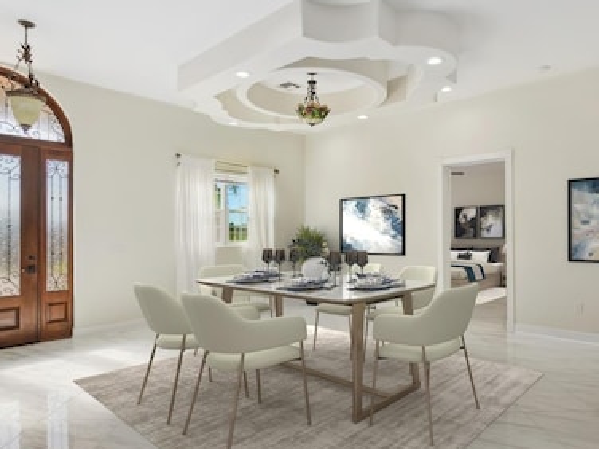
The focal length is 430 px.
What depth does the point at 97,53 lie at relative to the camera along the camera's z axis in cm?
438

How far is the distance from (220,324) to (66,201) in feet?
12.1

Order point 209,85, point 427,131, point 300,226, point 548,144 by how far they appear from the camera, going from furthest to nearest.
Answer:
point 300,226, point 427,131, point 548,144, point 209,85

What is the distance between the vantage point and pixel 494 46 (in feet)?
13.3

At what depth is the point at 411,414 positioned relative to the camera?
2.90 meters

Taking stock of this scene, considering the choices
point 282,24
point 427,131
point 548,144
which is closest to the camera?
point 282,24

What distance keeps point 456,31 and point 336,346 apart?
3257 millimetres

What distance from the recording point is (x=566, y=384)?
3.41m

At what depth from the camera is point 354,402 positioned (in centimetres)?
283

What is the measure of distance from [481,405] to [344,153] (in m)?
4.93

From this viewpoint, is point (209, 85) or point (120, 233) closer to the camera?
point (209, 85)

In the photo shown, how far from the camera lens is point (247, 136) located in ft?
23.2

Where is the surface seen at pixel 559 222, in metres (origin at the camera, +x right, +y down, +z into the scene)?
(3.03, -0.03, 4.86)

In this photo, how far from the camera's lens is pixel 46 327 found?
16.6ft

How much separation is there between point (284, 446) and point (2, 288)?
3.85 metres

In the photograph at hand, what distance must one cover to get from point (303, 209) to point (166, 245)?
2.69m

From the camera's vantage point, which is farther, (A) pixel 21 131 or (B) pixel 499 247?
(B) pixel 499 247

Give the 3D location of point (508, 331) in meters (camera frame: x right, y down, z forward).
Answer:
(2.57, 1.31, 5.17)

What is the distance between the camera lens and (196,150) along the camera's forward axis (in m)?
6.42

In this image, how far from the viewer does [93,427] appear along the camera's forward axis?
2848 millimetres

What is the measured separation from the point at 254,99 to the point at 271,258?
197 cm

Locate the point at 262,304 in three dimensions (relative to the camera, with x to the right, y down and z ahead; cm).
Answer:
(-37, 82, 443)

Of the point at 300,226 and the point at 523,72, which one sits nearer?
the point at 523,72
